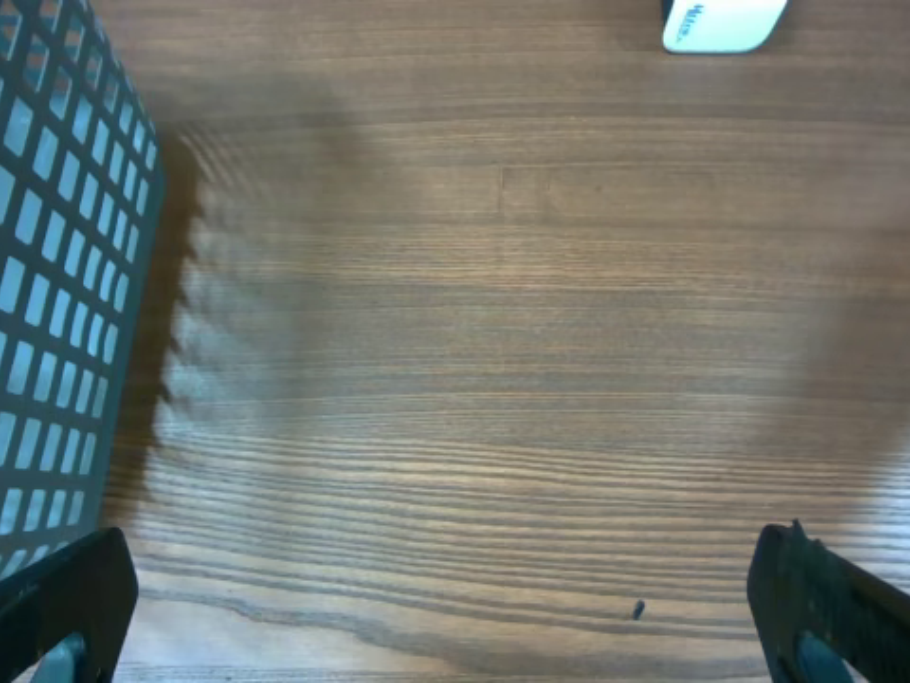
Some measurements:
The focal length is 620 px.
Q1. I need the approach-axis distance from the fingertips to the grey basket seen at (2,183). Round it. Use a full sentence.
A1. The gripper's remaining advance to be level with the grey basket is 0.22m.

Q2. The grey basket: lateral and vertical shift needed to align the TCP? Round it. Use a full sentence.
A2. Relative to where the gripper currently aims, the grey basket lies 0.21m left and 0.01m up.

